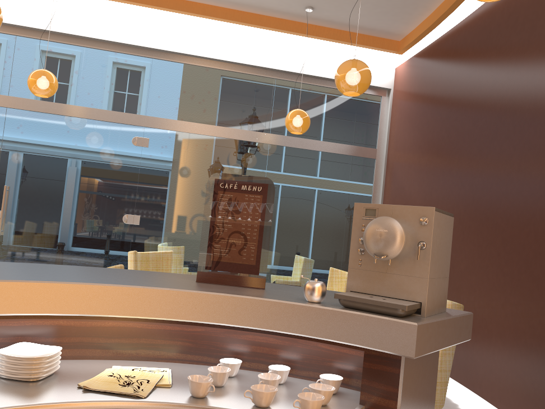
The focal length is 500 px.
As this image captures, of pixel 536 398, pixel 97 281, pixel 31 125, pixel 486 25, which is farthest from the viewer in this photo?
pixel 31 125

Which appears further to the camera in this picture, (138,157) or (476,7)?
(138,157)

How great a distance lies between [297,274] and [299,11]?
3343 mm

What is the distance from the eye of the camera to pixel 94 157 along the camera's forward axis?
625 cm

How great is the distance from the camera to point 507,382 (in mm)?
3873

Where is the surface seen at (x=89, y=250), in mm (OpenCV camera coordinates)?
(-2277, 574, 6199)

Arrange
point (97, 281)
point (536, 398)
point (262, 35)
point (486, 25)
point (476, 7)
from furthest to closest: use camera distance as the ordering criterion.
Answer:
1. point (262, 35)
2. point (476, 7)
3. point (486, 25)
4. point (536, 398)
5. point (97, 281)

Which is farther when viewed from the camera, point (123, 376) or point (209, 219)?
point (209, 219)

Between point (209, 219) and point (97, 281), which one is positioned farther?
point (209, 219)

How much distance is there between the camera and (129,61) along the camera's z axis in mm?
6381

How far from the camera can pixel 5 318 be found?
144cm

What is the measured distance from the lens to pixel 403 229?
5.03 ft

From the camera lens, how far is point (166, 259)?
5235mm

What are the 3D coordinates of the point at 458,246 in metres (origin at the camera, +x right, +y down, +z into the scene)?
(1.84, 0.42, 4.92)

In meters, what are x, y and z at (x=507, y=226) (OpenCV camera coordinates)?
(1.95, 0.18, 4.12)

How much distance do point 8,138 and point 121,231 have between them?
175 cm

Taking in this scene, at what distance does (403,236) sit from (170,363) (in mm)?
909

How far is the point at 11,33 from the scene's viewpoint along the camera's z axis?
610 centimetres

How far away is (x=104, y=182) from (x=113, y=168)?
0.70 feet

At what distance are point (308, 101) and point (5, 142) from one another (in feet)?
12.7

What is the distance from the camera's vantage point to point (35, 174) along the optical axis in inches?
240

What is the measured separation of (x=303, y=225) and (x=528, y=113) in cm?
338

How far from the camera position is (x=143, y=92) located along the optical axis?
6.40 meters
